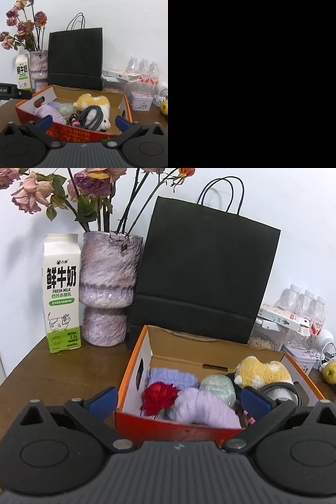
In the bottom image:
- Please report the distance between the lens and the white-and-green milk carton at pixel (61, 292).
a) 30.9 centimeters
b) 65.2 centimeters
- a)
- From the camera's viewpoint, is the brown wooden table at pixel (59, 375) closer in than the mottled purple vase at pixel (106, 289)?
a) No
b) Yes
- b)
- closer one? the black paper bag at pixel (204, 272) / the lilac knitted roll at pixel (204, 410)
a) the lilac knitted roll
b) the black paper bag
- a)
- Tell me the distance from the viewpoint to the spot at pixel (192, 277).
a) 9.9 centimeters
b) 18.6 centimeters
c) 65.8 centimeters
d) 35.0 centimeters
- d)
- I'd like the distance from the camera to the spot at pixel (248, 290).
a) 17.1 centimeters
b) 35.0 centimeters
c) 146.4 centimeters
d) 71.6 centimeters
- b)
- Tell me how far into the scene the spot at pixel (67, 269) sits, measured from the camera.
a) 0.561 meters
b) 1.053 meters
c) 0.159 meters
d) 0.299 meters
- d)
